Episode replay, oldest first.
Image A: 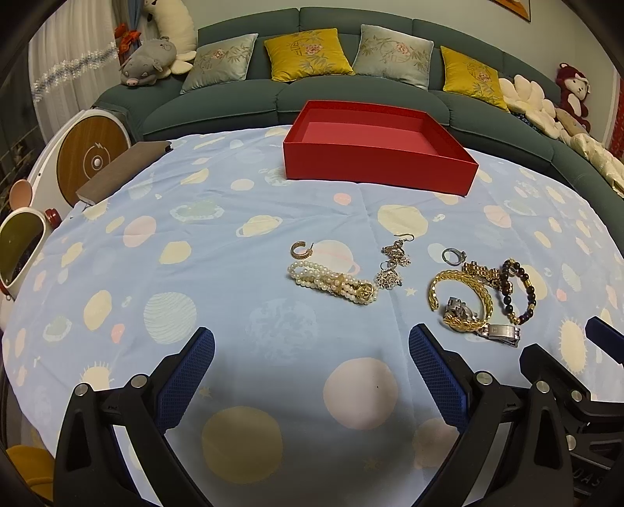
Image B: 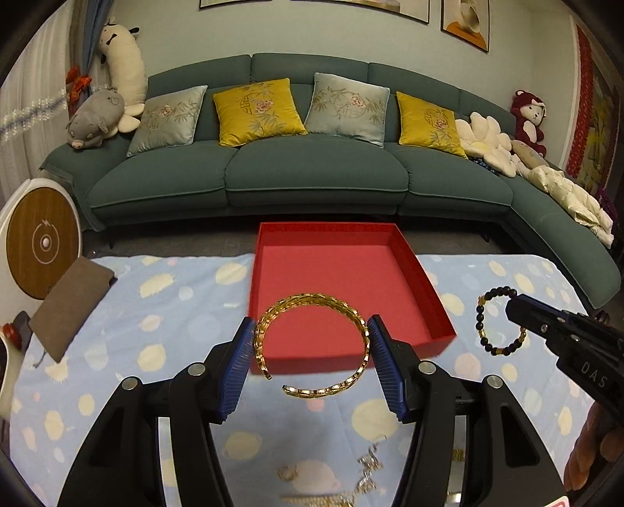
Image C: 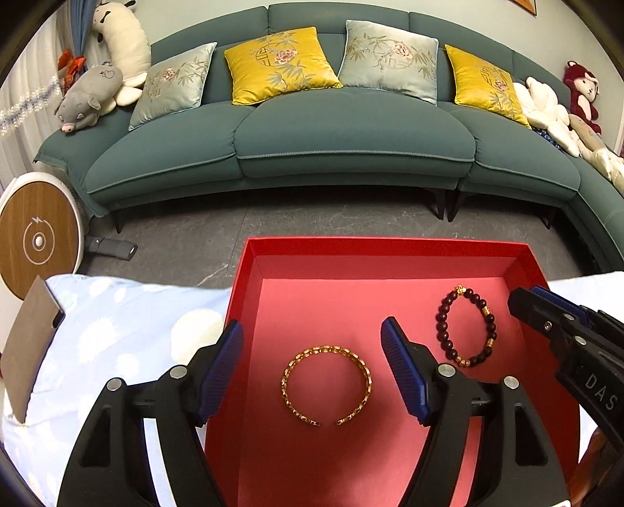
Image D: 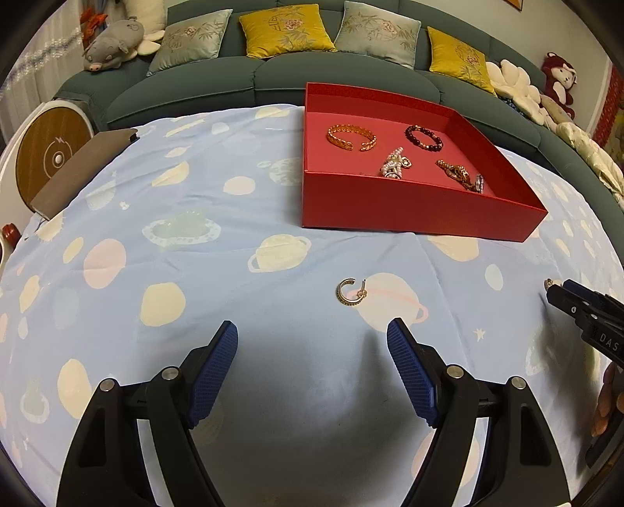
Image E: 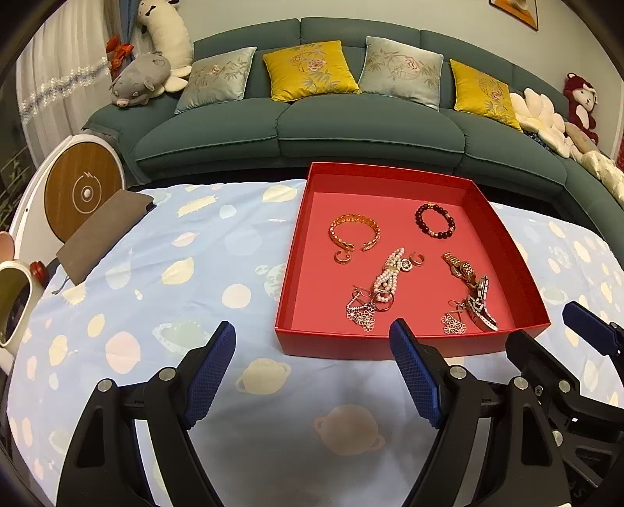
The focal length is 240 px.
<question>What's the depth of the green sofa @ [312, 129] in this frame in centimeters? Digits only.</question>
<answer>75.2</answer>
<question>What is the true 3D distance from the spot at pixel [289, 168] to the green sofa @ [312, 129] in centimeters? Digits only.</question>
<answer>29.1</answer>
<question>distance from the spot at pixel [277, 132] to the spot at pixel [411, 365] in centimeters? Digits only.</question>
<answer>87.1</answer>
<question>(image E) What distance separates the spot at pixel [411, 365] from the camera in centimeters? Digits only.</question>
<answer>8.6</answer>
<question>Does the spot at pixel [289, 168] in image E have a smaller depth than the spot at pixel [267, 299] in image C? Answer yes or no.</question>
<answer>No</answer>
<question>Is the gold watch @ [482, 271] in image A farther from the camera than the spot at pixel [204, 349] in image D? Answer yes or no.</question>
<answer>Yes</answer>
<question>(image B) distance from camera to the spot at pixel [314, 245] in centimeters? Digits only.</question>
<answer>43.0</answer>
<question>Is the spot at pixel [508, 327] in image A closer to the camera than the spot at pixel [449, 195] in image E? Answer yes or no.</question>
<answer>Yes</answer>
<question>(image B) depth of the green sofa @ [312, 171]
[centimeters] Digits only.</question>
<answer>83.1</answer>
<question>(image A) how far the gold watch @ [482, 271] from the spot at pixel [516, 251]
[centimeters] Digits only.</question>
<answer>8.4</answer>
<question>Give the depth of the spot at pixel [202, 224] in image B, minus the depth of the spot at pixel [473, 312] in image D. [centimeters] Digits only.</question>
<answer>101.0</answer>
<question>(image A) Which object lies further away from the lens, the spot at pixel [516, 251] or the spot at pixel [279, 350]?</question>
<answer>spot at pixel [516, 251]</answer>
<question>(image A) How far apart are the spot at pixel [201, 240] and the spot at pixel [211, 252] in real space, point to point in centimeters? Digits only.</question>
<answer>2.4</answer>
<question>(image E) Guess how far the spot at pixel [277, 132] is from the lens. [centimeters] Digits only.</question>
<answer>77.2</answer>
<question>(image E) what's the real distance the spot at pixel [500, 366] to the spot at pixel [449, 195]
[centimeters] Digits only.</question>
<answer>25.3</answer>
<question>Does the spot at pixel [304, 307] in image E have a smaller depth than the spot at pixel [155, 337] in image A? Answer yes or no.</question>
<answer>No</answer>
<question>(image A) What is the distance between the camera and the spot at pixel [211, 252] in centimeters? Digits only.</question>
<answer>21.1</answer>
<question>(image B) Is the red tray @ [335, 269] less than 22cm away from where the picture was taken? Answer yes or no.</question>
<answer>No</answer>
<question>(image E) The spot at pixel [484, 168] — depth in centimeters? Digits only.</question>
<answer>72.6</answer>
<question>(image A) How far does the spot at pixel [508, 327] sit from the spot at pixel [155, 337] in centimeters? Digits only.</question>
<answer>28.1</answer>
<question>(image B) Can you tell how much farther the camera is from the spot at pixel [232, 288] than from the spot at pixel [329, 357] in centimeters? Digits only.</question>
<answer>11.6</answer>
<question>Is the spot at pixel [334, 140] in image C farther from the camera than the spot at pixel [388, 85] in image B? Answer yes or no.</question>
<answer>No</answer>
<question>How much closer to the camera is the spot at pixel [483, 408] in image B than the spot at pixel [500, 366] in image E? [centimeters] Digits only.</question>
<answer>11.1</answer>
